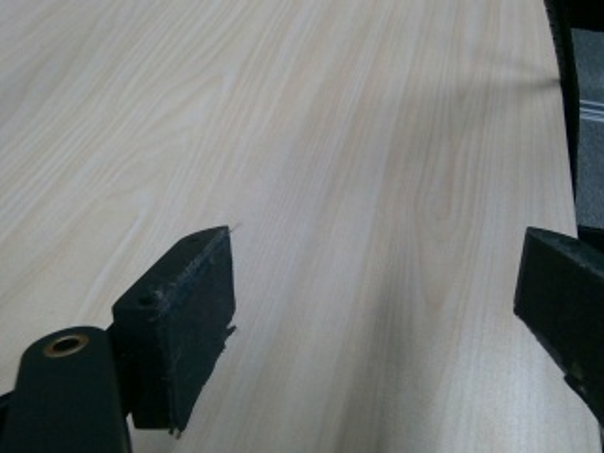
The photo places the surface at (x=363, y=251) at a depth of 20.5 cm.
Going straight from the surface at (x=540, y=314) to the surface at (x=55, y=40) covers 39.2 cm.
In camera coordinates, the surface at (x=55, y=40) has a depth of 34.1 cm.
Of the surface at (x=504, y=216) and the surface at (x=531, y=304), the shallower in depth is the surface at (x=531, y=304).
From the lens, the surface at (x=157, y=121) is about 27.5 cm away.
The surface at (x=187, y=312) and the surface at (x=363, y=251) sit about 13.8 cm from each other.
